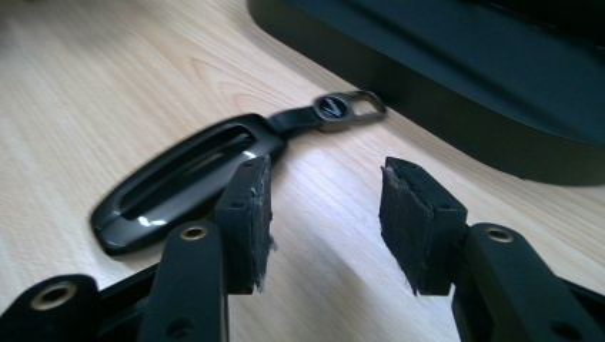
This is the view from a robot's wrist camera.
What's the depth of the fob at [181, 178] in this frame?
13.0 cm.
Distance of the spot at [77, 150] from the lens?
15.6 cm.
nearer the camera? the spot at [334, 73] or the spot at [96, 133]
The spot at [96, 133].
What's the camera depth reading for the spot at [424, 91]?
15.5 cm.
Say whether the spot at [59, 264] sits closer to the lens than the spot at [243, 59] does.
Yes.
